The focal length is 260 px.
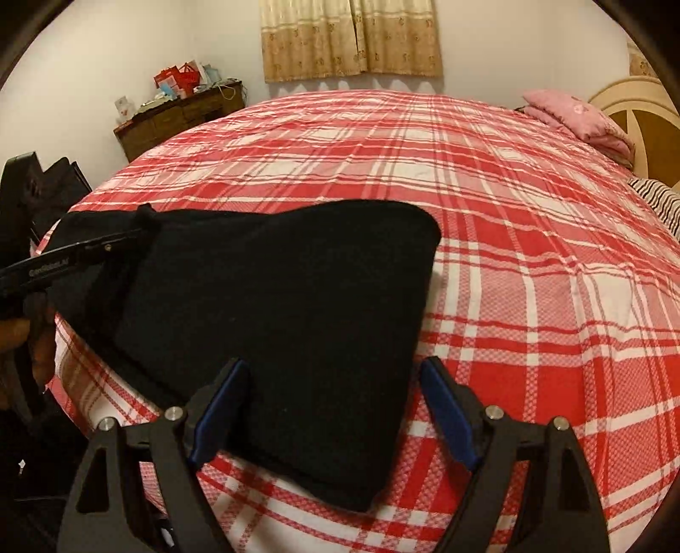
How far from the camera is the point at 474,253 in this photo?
0.513 ft

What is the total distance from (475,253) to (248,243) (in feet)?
0.480

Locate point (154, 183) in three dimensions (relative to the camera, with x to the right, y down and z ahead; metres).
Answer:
(-0.319, -0.191, 0.360)

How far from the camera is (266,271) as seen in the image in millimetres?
131

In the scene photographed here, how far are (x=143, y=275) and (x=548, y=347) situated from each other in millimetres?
267

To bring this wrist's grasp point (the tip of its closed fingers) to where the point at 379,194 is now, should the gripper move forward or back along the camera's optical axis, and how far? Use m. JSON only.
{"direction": "forward", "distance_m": 0.089}

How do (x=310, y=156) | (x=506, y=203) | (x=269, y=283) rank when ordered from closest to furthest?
(x=269, y=283)
(x=506, y=203)
(x=310, y=156)

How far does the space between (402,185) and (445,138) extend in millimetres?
213

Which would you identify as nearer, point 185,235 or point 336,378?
point 336,378

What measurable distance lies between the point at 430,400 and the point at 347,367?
3.8cm

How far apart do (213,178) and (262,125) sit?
33.5 cm

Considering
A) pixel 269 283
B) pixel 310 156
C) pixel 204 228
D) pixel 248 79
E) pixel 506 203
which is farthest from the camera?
pixel 248 79

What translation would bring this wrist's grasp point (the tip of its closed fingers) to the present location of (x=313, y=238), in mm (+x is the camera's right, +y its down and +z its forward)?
(-11, -63, 3)

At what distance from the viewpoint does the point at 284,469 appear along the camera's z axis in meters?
0.088

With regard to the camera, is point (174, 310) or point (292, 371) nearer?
point (292, 371)

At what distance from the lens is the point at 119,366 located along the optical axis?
12.8 centimetres

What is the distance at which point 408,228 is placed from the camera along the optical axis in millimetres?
122

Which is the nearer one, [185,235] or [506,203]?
[185,235]

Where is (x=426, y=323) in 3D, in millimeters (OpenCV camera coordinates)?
(50, 18, 130)

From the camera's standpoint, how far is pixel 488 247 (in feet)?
0.519

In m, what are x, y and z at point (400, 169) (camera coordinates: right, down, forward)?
(0.075, -0.131, 0.257)

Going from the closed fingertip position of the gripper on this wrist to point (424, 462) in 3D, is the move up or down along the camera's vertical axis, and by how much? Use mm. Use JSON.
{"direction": "down", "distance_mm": 34}

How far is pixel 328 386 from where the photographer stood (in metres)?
0.093

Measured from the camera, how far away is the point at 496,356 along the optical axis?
0.356 feet

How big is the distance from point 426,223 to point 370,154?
222mm

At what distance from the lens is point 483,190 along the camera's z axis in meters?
0.219

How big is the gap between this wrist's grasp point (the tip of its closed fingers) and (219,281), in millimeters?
76
